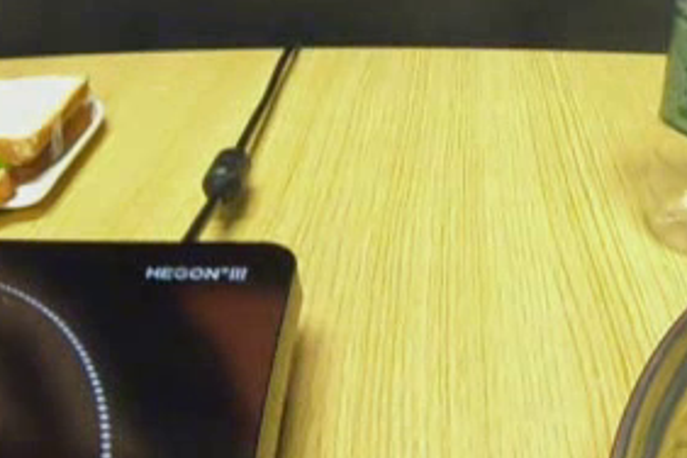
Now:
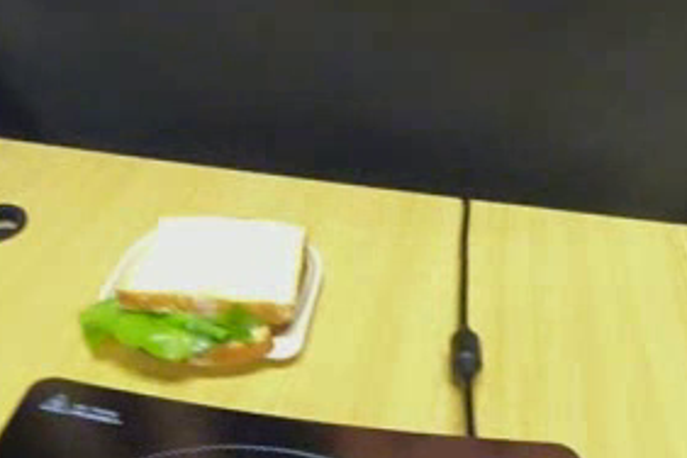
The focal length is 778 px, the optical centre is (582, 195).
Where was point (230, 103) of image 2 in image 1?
[61, 1]
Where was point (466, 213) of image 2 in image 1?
[289, 58]
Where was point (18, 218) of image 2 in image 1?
out of view
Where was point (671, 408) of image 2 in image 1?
[503, 231]
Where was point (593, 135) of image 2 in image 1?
out of view
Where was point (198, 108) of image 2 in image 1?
[32, 13]
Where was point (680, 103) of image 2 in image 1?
out of view
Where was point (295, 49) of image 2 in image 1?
out of view
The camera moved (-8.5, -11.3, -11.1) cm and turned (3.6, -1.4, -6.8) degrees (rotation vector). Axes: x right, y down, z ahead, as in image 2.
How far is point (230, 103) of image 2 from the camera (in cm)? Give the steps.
Same point in image 1: (61, 1)
Lens distortion: too large to triangulate
Estimated depth ≈ 69.9 cm
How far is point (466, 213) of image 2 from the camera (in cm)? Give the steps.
Same point in image 1: (289, 58)
Lens distortion: too large to triangulate
Estimated depth ≈ 63.2 cm
